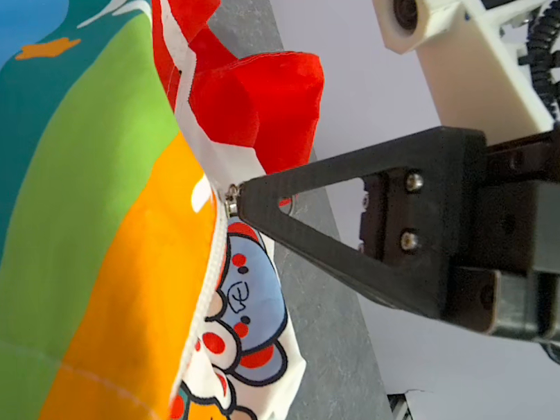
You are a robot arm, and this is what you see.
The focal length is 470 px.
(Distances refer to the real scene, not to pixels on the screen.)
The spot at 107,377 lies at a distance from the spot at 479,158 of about 6 in.
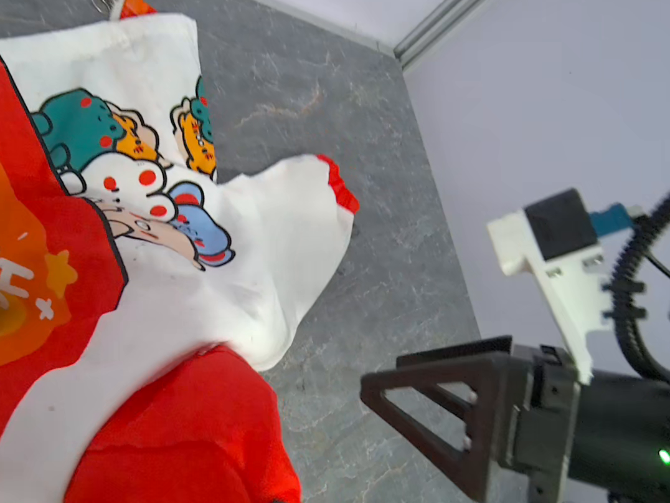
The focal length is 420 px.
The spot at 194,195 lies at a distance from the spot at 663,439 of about 13 in.
